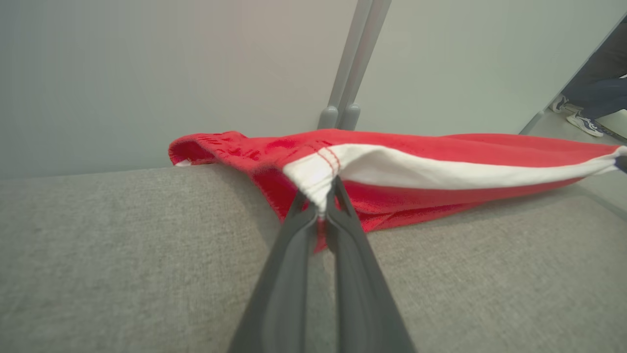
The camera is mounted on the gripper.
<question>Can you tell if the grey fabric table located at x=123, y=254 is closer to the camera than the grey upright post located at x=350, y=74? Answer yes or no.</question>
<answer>Yes</answer>
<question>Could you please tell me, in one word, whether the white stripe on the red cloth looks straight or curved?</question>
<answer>Curved</answer>
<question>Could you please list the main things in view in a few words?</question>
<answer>Red and white cloth, gripper, grey surface, pale wall, and a person's leg and shoe.</answer>
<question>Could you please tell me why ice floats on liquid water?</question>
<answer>Ice floats because it is less dense than liquid water.</answer>
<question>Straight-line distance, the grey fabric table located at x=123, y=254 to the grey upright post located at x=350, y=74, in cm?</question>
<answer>44.4</answer>
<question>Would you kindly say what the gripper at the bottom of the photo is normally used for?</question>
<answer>It is normally used for grasping and holding objects.</answer>
